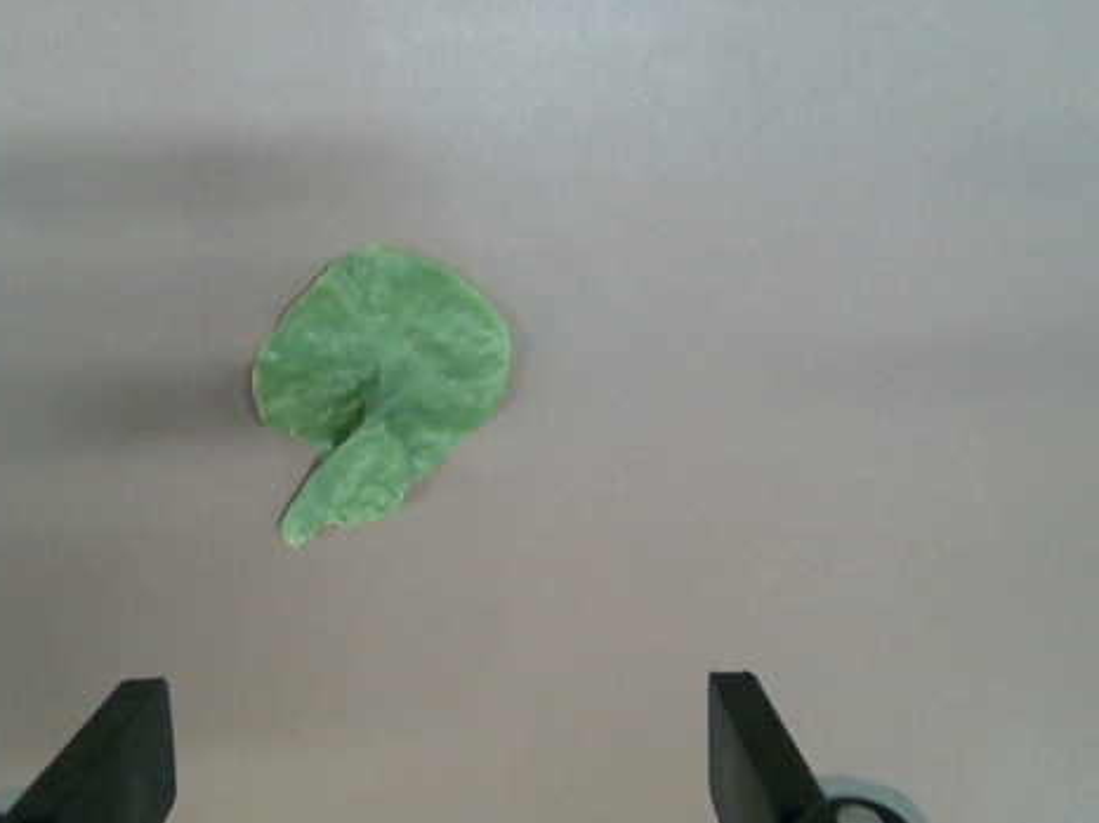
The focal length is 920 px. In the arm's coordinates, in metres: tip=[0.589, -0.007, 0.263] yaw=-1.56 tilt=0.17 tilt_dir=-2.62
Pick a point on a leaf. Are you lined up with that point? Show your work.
Leaf: at (385, 364)
Where the gripper would land: (423, 336)
Offset right in the image ≈ -0.018 m
Offset up in the image ≈ -0.013 m
Image right, in the arm's axes = (cos(yaw), sin(yaw)) = (cos(-1.56), sin(-1.56)) = (0.011, -1.000)
Image up, in the arm's axes = (-sin(yaw), cos(yaw)) = (1.000, 0.011)
Move = offset right · image right + offset up · image up = -0.018 · (0.011, -1.000) + (-0.013) · (1.000, 0.011) = (-0.013, 0.018) m
Target = tip + move = (0.589, -0.007) + (-0.013, 0.018) = (0.576, 0.011) m
Length of the move = √((-0.013)² + 0.018²) = 0.022 m
Lined up (within 0.02 m)? 0.022 ≥ 0.02, so no
